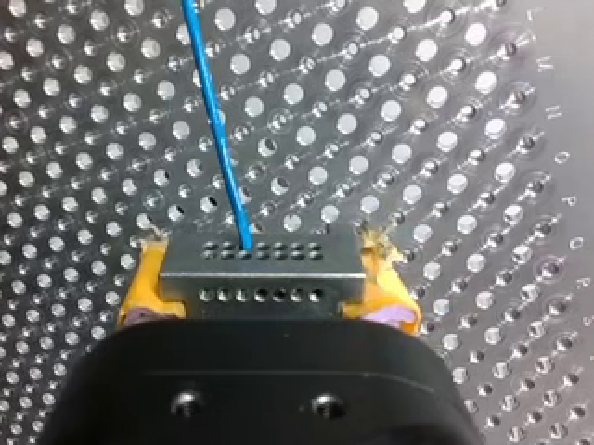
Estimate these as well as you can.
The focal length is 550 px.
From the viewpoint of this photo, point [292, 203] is 28.1 cm away.
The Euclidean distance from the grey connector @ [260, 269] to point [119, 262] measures 21.8 cm.
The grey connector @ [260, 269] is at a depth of 11.9 cm.
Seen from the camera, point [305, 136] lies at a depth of 26.7 cm.
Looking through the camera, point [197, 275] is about 11.8 cm away.
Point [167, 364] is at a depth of 8.0 cm.
